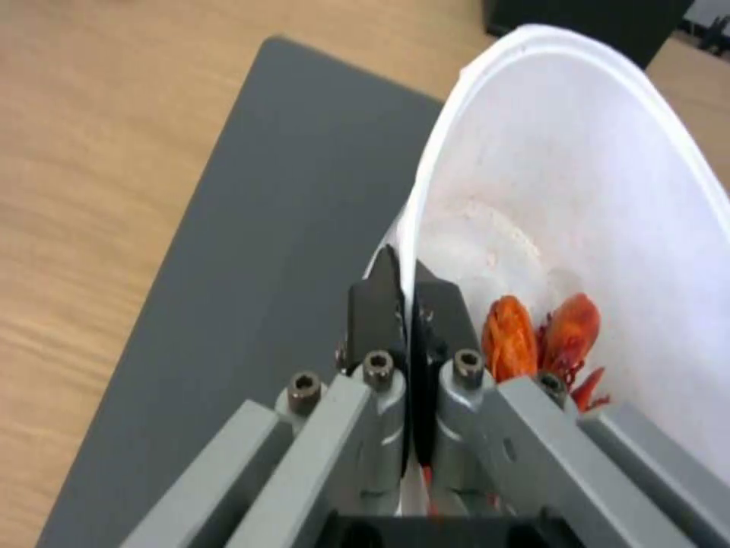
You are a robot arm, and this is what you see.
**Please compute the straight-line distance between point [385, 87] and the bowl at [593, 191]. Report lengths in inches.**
8.2 inches

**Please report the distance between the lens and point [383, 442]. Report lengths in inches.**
About 3.7 inches from the camera.

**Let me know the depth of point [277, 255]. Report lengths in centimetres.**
Its depth is about 26.1 centimetres.

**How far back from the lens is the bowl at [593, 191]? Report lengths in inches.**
Looks like 8.4 inches.

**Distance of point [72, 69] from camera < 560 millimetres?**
yep

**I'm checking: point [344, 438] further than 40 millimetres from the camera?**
yep

